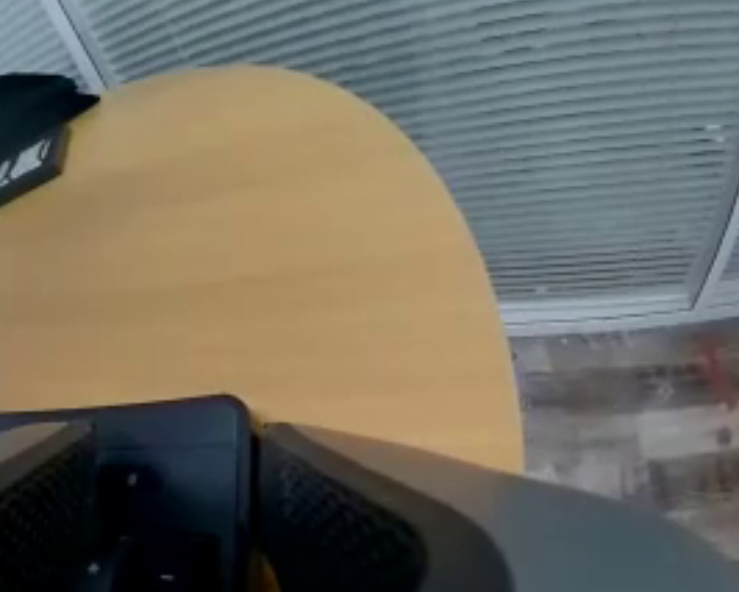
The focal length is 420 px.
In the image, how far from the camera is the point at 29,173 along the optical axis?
28.8cm

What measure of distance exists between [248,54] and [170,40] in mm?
129

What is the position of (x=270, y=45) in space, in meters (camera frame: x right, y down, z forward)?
(-0.122, -0.364, 0.540)

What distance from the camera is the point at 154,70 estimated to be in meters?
0.554

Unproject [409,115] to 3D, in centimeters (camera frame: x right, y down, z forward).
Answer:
(7.4, -27.0, 63.6)

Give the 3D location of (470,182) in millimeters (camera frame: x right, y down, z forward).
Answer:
(176, -184, 730)

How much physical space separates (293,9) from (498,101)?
33.1 cm

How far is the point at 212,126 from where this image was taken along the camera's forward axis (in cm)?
29.6

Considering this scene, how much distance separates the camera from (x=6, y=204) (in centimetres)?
27.8

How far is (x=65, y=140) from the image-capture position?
35.1 centimetres

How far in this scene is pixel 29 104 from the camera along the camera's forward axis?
377 millimetres

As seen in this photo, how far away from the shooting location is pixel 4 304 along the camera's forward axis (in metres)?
0.182

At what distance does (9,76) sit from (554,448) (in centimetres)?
109.4

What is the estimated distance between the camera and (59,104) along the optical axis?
1.309ft

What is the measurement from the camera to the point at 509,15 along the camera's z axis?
519 millimetres
